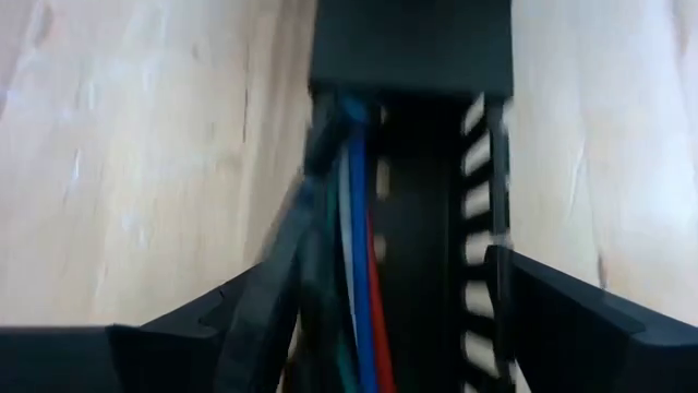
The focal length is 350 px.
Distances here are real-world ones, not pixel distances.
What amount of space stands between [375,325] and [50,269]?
11.1 centimetres

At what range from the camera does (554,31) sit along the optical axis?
14.9 cm

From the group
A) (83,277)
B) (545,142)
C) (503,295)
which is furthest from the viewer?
(545,142)

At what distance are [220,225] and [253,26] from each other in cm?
8.0

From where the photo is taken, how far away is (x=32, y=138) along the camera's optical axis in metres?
0.126

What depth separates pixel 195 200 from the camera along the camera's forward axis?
12.7 centimetres

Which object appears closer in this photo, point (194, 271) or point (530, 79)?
point (194, 271)

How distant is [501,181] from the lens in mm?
91

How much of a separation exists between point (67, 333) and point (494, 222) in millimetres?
88

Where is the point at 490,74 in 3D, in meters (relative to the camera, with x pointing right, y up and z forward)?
(0.034, 0.031, 0.088)

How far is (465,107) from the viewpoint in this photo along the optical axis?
96 mm

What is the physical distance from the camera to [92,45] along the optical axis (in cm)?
13.4

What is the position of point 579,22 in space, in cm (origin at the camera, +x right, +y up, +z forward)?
(9.8, 7.7, 15.1)

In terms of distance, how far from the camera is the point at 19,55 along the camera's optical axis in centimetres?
12.9

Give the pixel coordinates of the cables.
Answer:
[358,228]

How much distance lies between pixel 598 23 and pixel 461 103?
11.1 centimetres

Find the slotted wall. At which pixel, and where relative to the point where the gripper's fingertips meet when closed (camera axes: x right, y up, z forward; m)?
(486, 218), offset (0.029, 0.014, -0.008)

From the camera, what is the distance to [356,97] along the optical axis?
0.294 ft

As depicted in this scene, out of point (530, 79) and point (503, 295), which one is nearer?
point (503, 295)
